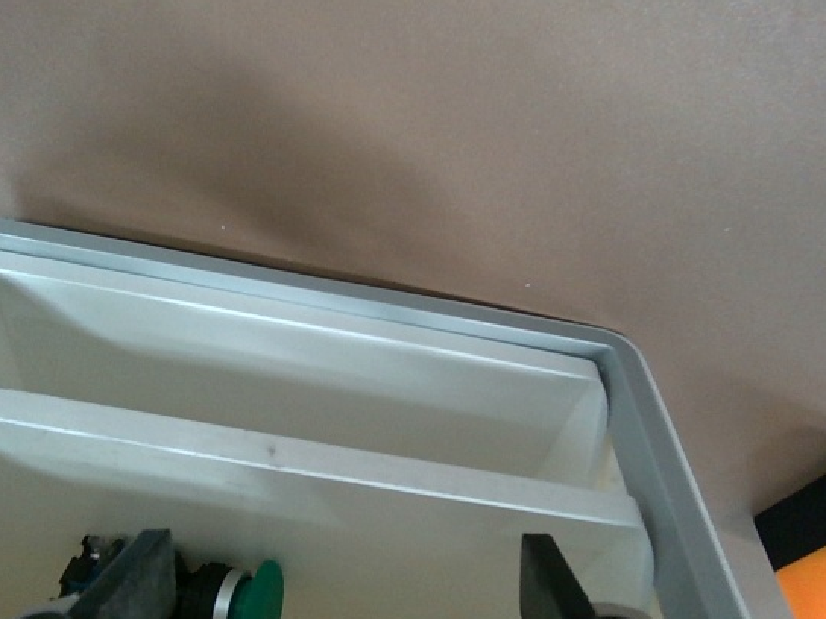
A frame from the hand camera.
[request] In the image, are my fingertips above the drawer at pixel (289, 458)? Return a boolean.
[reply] False.
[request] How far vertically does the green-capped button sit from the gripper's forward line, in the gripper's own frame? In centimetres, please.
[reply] That's 4 centimeters down, gripper frame.
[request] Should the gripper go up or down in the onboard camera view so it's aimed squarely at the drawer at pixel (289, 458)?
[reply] Up, toward the drawer.
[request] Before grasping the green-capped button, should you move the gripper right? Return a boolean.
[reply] false
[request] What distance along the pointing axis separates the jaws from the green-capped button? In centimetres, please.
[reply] About 4 centimeters, forward only.
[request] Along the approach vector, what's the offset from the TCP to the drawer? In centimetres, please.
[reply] 2 centimeters along the approach axis.
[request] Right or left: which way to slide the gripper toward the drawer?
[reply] Pretty sure it's left.
